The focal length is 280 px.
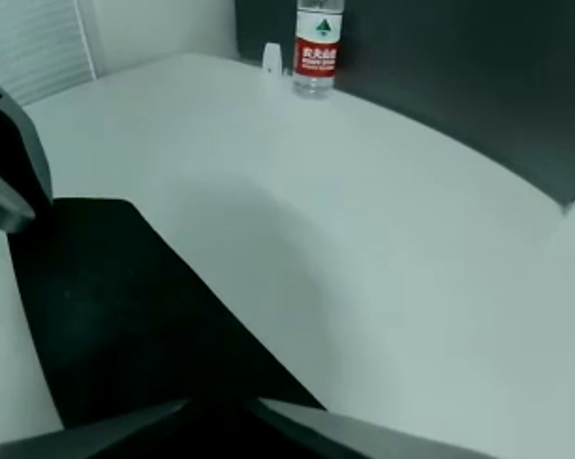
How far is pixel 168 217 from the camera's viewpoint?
0.212 metres

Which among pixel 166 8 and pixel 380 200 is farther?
pixel 166 8

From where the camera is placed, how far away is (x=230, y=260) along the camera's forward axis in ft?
0.613

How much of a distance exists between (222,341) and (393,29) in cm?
43.9

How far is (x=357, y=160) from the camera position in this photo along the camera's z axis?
0.989 feet

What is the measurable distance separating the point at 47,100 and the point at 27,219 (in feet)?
1.854

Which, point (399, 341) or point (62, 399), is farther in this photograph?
point (399, 341)

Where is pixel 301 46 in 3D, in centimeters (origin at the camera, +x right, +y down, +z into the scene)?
(2.9, -26.4, 38.5)

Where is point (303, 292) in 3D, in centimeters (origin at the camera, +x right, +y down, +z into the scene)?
(1.1, 3.9, 17.5)

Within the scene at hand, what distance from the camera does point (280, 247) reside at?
201mm

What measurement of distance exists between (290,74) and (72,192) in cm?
44.4

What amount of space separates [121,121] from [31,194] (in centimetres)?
26.5

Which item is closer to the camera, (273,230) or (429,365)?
(429,365)

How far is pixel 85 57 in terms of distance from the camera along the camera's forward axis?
57.1 centimetres

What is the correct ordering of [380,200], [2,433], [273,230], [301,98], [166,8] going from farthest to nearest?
[166,8] → [301,98] → [380,200] → [273,230] → [2,433]

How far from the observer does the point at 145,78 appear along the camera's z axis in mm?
521

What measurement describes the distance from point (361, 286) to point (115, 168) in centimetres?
26.0

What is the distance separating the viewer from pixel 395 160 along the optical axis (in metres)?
0.311

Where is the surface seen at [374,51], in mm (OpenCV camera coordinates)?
(135, -259, 392)

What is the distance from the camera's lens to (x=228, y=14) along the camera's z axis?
30.43 inches

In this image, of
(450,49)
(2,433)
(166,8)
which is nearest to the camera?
(2,433)

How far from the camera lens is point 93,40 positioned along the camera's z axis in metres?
0.552

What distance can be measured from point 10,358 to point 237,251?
0.165 meters
